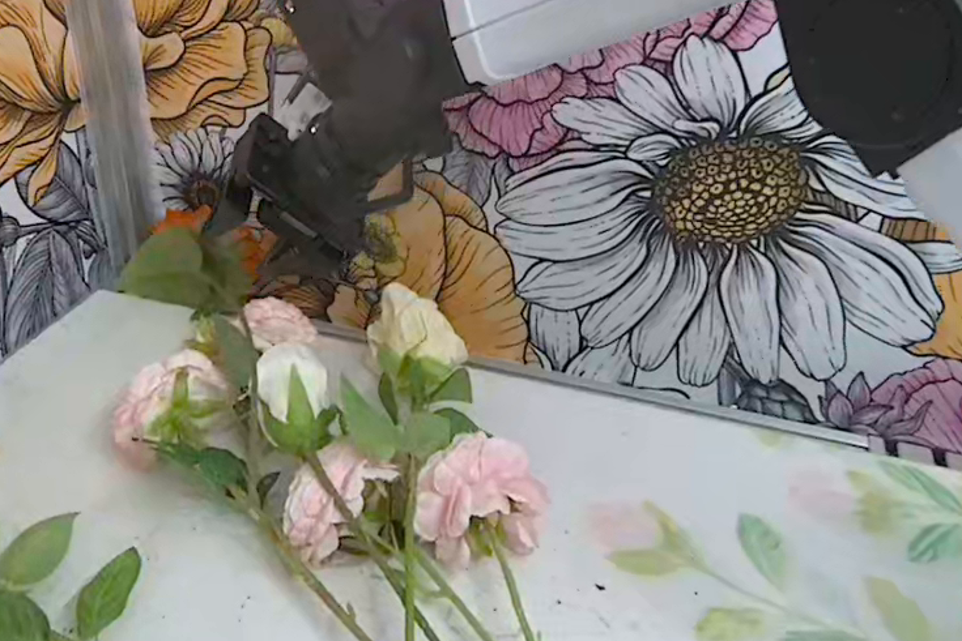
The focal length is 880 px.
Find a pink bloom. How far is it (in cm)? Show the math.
Position in the image: (482, 482)
Edges: (416, 508), (543, 486)
Apparent size = sqrt((543 - 416)^2 + (508 - 486)^2) = 129 px
Real size ≈ 7.1 cm
Distance from the camera = focal length * real size / apparent size = 880 * 7.1 / 129 = 48.4 cm
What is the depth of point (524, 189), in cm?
68.6
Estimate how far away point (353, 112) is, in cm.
55.0
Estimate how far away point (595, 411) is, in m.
0.62
